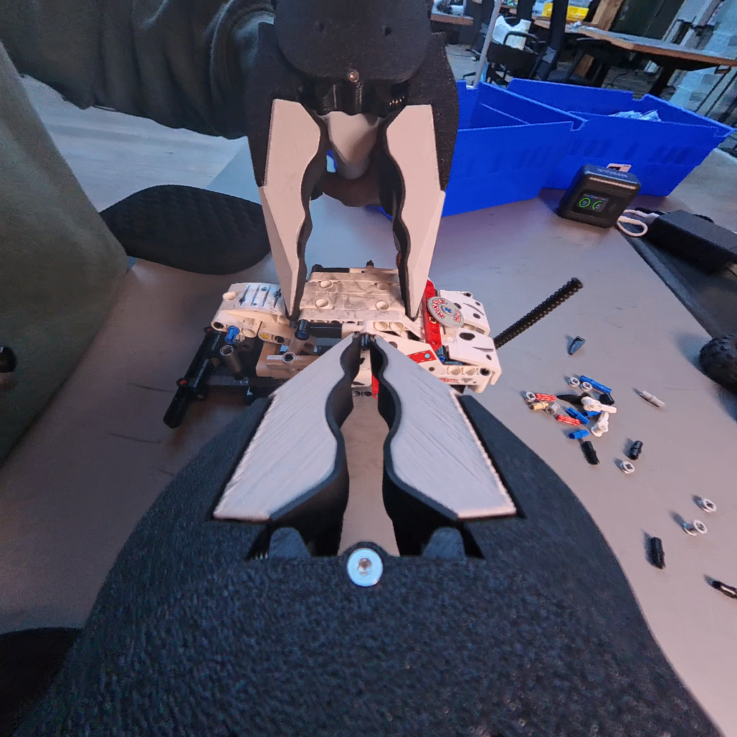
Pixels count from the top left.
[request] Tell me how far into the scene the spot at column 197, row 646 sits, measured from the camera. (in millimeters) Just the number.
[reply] 43
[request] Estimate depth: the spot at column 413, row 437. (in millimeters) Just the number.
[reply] 82
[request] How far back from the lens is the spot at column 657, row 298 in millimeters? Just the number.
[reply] 348
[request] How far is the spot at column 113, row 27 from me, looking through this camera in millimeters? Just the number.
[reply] 231
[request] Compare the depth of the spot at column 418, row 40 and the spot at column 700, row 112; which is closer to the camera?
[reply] spot at column 418, row 40
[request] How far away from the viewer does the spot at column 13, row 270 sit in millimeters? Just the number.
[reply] 181
